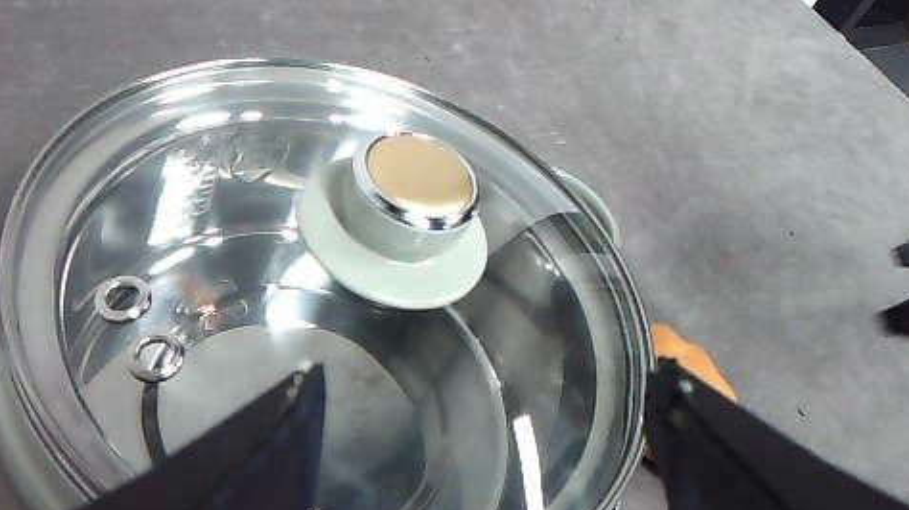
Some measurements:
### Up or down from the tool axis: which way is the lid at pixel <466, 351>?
down

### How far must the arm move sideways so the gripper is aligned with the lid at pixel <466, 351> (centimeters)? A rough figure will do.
left: 1

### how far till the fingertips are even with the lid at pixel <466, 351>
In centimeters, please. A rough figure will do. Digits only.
27

